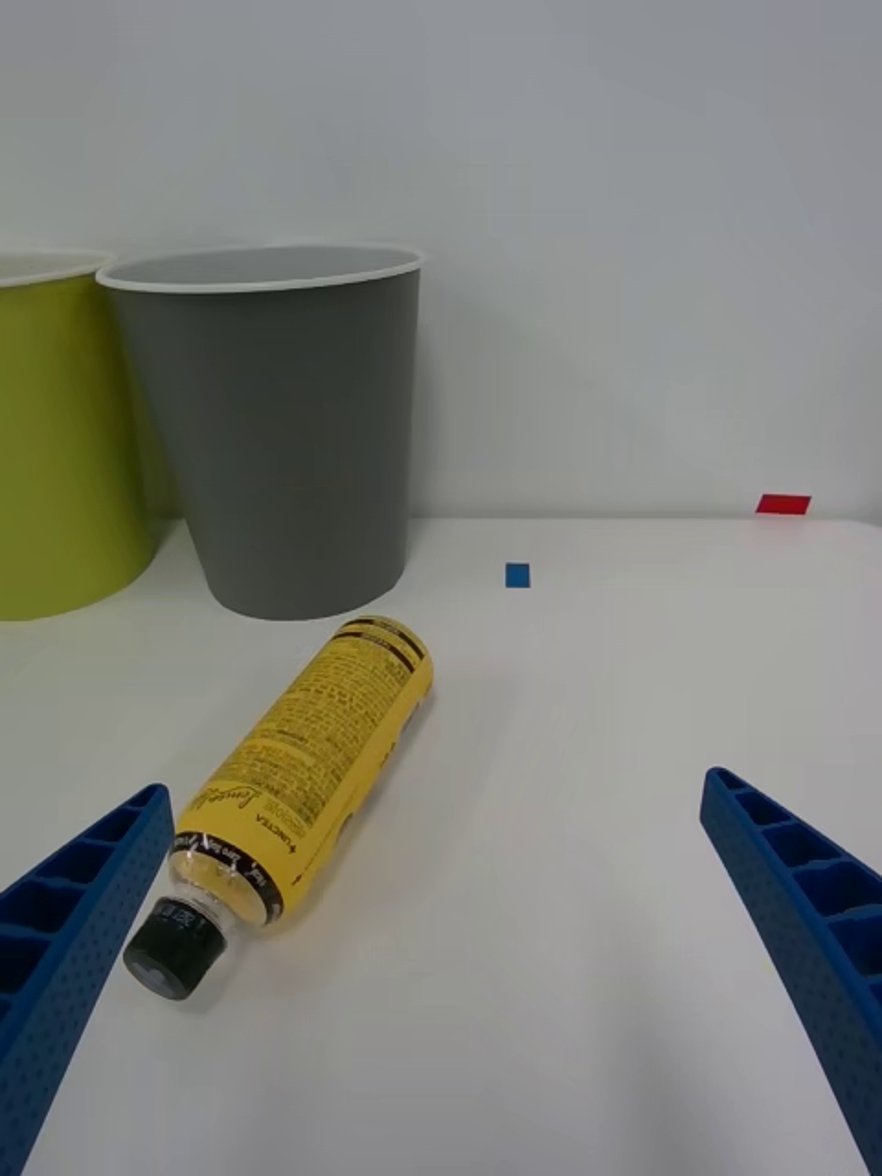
Grasp planning: width of the slim PET bottle, in m? Return JSON.
Answer: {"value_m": 0.062}
closer one? the slim PET bottle / the light green bin at (56, 443)
Return JSON.
Answer: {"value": "slim PET bottle"}
Please, the length of the slim PET bottle, in m? Return JSON.
Answer: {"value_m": 0.206}
Say how far the slim PET bottle at (311, 776) is from the gray bin at (282, 429). Use m. Return JSON.
Answer: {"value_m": 0.219}
